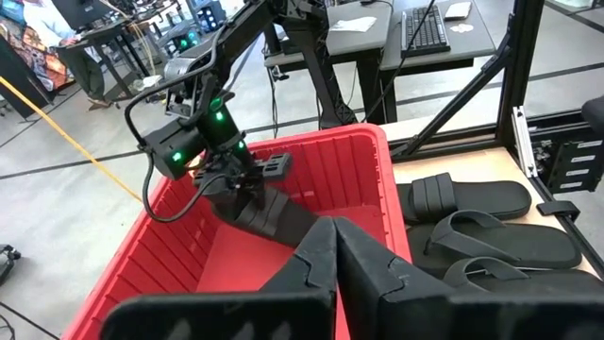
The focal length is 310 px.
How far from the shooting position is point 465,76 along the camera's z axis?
8.739 feet

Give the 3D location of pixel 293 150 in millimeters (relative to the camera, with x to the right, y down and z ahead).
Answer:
(-21, -45, 610)

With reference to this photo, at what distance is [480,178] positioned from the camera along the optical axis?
2.188ft

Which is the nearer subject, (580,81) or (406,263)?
(406,263)

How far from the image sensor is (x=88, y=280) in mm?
1960

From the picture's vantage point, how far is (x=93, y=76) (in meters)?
4.438

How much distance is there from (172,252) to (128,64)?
15.462 ft

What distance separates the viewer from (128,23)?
3894 mm

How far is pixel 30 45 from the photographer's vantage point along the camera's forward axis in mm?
4613

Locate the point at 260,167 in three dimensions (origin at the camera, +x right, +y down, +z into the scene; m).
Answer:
(-0.069, -0.009, 0.488)

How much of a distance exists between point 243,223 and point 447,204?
1.250ft

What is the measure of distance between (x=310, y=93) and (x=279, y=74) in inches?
77.87

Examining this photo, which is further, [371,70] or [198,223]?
[371,70]

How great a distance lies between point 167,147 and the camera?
0.395 metres

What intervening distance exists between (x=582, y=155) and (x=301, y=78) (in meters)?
3.049

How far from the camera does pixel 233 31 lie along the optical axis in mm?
434

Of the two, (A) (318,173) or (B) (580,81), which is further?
(B) (580,81)

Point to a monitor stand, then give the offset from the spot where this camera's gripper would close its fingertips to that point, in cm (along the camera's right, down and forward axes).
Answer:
(275, 41), offset (-12.0, -51.4, 103.2)
